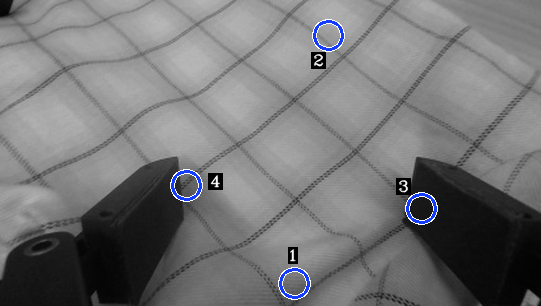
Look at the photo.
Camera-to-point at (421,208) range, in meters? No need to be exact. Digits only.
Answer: 0.09
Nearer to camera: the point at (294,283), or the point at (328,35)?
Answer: point at (294,283)
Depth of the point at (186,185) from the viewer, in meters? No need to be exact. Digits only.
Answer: 0.10
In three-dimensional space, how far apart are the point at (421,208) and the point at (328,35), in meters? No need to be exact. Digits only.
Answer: 0.10
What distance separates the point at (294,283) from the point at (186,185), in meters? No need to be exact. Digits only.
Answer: 0.05
